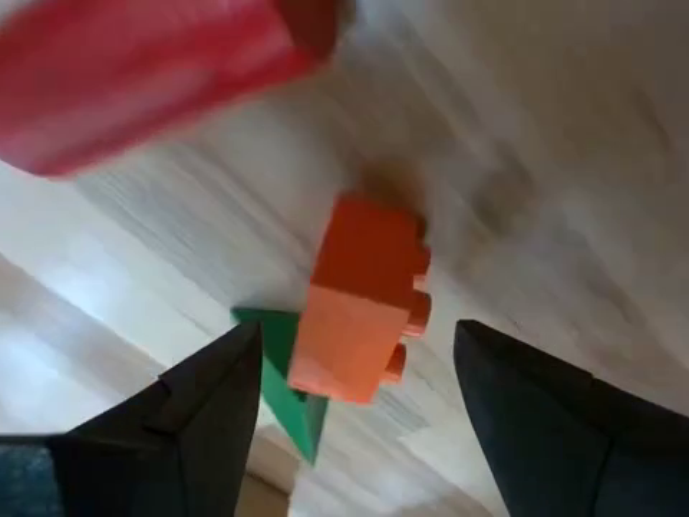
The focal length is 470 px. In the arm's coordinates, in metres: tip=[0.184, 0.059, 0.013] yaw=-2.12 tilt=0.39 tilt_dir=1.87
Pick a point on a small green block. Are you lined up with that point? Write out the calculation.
Small green block: at (299, 408)
Going straight down, the gripper lands at: (357, 344)
Gap right in the picture ≈ -0.013 m
Gap up in the picture ≈ -0.022 m
Picture right, in the arm's axes = (cos(yaw), sin(yaw)) = (cos(-2.12), sin(-2.12)) = (-0.522, -0.853)
Picture up, in the arm's axes = (-sin(yaw), cos(yaw)) = (0.853, -0.522)
Move = gap right * picture right + gap up * picture up = -0.013 * (-0.522, -0.853) + (-0.022) * (0.853, -0.522) = (-0.012, 0.023) m
Goal = tip + move = (0.184, 0.059) + (-0.012, 0.023) = (0.172, 0.082) m
Length of the move = sqrt((-0.012)^2 + 0.023^2) = 0.026 m
Lined up (within 0.02 m)? 0.026 >= 0.02, so no
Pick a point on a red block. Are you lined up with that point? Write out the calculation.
Red block: at (95, 71)
Going straight down, the gripper lands at: (357, 344)
Gap right in the picture ≈ -0.041 m
Gap up in the picture ≈ 0.062 m
Picture right, in the arm's axes = (cos(yaw), sin(yaw)) = (cos(-2.12), sin(-2.12)) = (-0.522, -0.853)
Picture up, in the arm's axes = (-sin(yaw), cos(yaw)) = (0.853, -0.522)
Move = gap right * picture right + gap up * picture up = -0.041 * (-0.522, -0.853) + 0.062 * (0.853, -0.522) = (0.074, 0.003) m
Goal = tip + move = (0.184, 0.059) + (0.074, 0.003) = (0.258, 0.062) m
Length of the move = sqrt(0.074^2 + 0.003^2) = 0.074 m
Lined up (within 0.02 m)? 0.074 >= 0.02, so no
